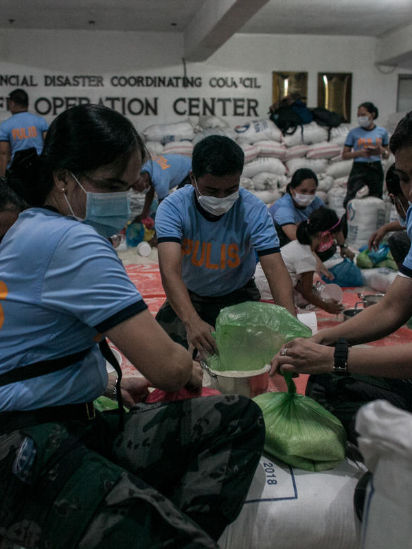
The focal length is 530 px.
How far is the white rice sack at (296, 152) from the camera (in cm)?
761.3
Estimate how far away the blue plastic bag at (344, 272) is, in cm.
426.6
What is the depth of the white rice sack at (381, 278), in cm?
413.7
